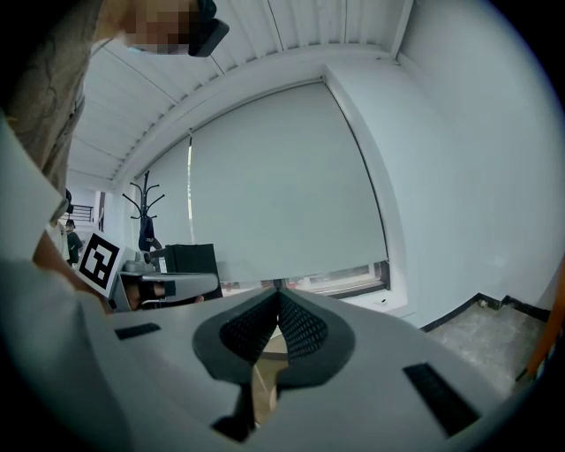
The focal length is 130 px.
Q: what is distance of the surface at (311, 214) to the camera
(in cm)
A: roughly 98.2 cm
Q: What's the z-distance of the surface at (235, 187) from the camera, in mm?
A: roughly 1143 mm
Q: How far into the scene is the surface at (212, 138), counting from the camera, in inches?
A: roughly 49.4 in
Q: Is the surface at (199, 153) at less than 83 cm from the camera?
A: no
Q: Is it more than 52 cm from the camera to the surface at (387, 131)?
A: yes
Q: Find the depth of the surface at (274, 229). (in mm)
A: roughly 1042 mm
